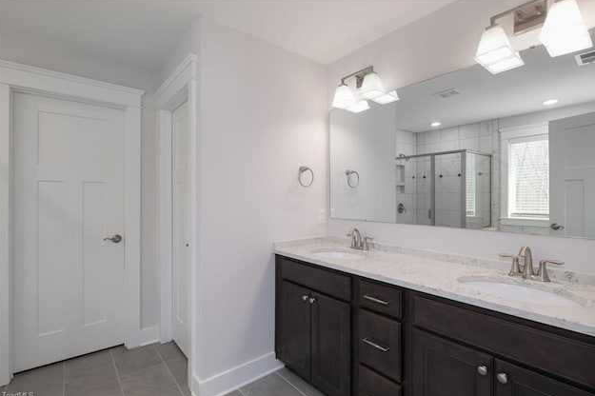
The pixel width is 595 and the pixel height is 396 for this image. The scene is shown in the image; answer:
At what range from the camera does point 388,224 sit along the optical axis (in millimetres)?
2034

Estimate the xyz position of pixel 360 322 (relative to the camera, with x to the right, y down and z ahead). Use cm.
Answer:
(33, 65, 151)

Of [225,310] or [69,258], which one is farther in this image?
[69,258]

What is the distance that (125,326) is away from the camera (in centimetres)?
243

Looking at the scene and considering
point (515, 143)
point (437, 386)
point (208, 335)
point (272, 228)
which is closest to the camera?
point (437, 386)

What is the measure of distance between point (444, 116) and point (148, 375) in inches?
104

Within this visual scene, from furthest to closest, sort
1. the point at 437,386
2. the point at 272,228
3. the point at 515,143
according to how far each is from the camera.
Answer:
the point at 272,228, the point at 515,143, the point at 437,386

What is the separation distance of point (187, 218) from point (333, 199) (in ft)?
3.92

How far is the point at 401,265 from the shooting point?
1.63 metres

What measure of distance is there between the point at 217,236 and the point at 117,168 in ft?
4.11

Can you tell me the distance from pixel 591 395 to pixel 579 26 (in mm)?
1406

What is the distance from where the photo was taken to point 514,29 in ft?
4.74

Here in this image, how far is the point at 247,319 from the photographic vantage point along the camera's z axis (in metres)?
1.97

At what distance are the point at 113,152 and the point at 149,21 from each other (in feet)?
3.62

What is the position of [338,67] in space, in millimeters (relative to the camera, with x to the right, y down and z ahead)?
(337, -1076, 2367)

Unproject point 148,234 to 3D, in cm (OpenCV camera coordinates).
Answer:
(-130, 32, 253)

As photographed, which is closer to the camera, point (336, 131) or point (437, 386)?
point (437, 386)

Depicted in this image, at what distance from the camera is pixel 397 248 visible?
1.96m

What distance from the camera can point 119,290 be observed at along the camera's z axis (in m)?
2.43

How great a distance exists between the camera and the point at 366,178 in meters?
2.23

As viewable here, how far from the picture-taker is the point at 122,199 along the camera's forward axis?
243cm

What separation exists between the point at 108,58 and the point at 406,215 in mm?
2590
